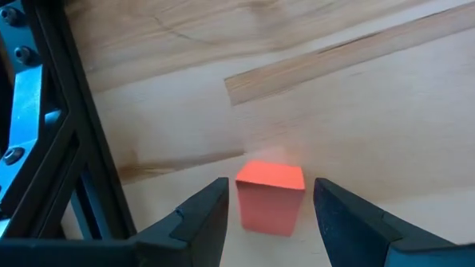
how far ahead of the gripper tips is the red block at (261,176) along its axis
1.6 centimetres.
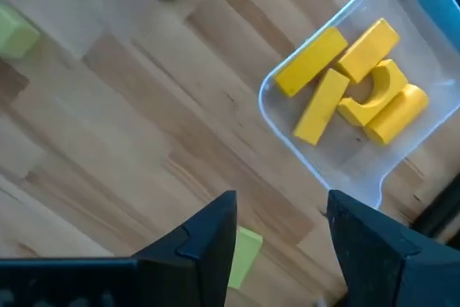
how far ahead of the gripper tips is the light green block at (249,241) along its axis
14.3 centimetres.
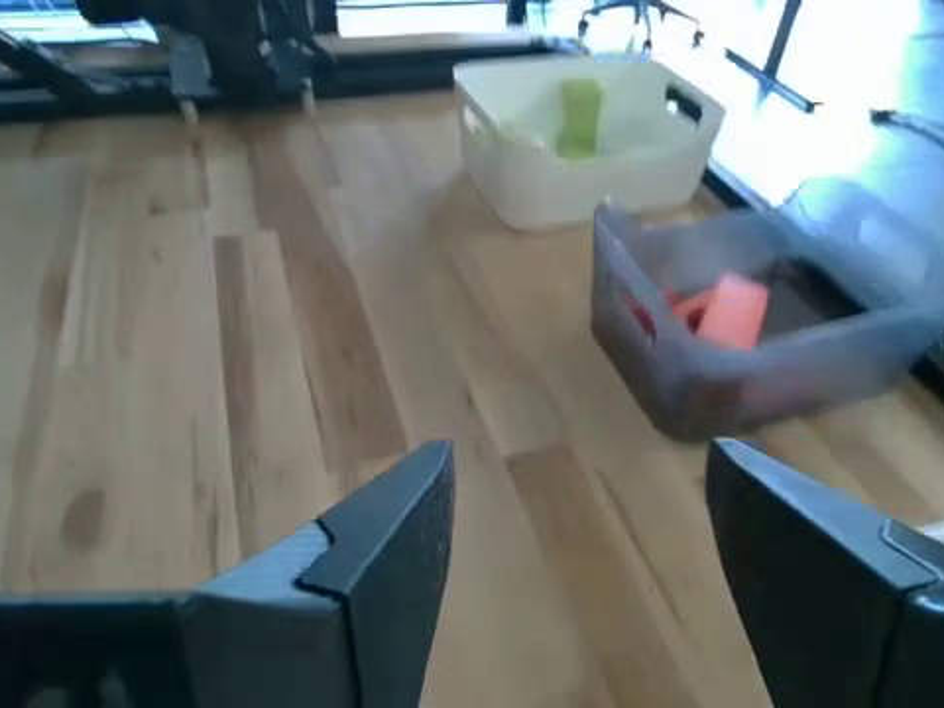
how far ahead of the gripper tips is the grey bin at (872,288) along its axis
31.6 centimetres.
